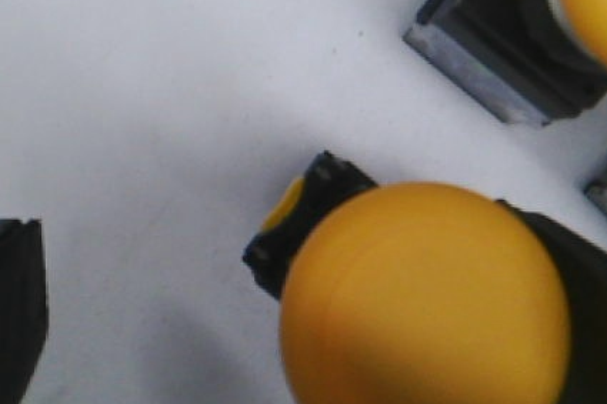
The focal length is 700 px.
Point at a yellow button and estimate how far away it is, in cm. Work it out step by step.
Pixel: (426, 331)
Endpoints: (280, 329), (567, 329)
Apparent size = 567 - 280 = 287 px
Actual size ≈ 3.8 cm
Depth = focal length · actual size / apparent size = 700 · 3.8 / 287 = 9.3 cm
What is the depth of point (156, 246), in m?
0.17
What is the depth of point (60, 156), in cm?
16.5
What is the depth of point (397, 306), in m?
0.09
